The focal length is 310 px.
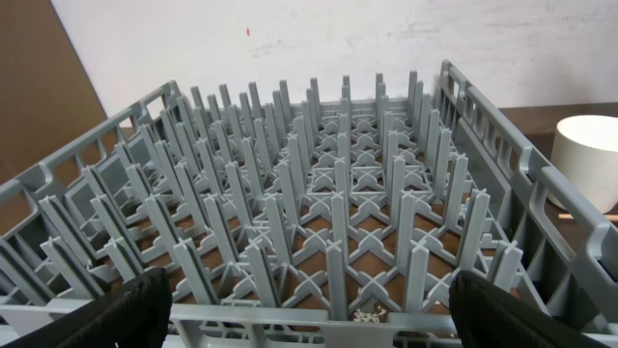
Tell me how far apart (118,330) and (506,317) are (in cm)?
8.8

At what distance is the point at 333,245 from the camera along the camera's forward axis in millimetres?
204

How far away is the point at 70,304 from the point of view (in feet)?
0.589

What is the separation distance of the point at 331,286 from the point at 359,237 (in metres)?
0.103

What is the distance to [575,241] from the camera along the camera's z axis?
0.223 metres

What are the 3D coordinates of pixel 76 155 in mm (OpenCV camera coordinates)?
(-283, -23, 374)

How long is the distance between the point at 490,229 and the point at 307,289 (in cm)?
18.7

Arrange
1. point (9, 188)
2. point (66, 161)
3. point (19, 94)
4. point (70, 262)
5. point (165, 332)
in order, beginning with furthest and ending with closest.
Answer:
point (19, 94), point (66, 161), point (9, 188), point (70, 262), point (165, 332)

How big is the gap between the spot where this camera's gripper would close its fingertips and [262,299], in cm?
15.8

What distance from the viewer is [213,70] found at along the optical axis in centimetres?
59.2

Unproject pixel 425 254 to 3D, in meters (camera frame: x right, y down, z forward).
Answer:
(0.071, 0.050, 0.193)

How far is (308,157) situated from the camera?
0.435 m

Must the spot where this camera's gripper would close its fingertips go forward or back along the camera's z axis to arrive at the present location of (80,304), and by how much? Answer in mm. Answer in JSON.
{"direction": "forward", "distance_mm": 83}

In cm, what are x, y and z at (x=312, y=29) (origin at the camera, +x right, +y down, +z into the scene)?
(0.2, -24.9, 53.7)

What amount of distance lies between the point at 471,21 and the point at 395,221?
1.278 ft

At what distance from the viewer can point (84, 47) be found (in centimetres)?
59.6

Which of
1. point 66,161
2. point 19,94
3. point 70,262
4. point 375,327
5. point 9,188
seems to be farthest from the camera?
point 19,94

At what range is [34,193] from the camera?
330mm

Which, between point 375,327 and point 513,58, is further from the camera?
point 513,58

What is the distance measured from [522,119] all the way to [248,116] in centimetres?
45.7

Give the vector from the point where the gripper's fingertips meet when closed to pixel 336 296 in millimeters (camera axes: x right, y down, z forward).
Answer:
(19, 54, 130)

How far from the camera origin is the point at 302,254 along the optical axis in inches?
12.26

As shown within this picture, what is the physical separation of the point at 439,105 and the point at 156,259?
468mm

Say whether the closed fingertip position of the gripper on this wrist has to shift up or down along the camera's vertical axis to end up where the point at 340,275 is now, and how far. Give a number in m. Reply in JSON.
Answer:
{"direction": "down", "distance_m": 0.035}

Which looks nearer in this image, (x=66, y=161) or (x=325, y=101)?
(x=66, y=161)

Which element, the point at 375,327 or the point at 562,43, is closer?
the point at 375,327

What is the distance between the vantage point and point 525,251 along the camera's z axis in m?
0.270
